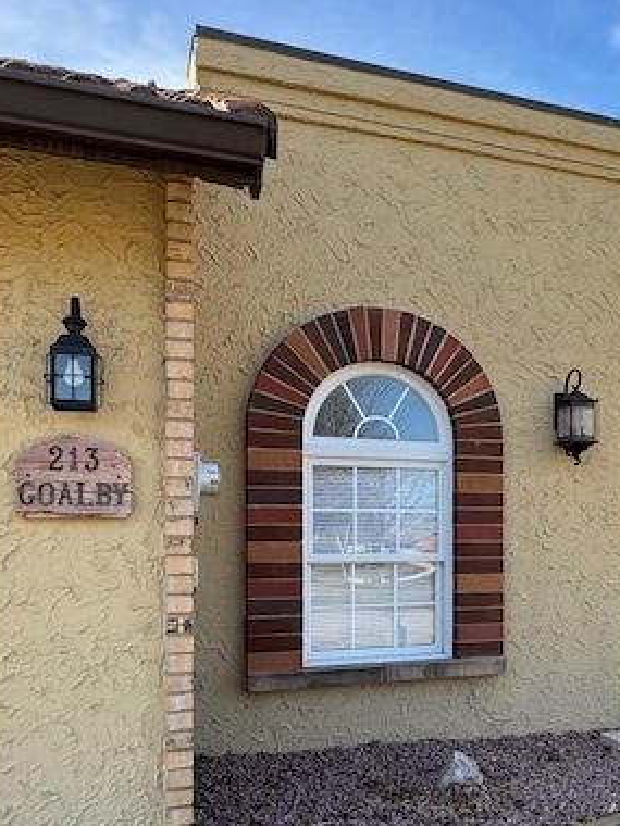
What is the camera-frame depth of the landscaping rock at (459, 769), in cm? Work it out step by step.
Opposite edges: (440, 779), (484, 779)
True size parallel to the image plane ≈ 27.2 cm
Size in pixels = 484 - 440 = 44 px
Focal length ≈ 720 px
Depth = focal length · true size / size in pixels = 720 · 27.2 / 44 = 445.1 cm
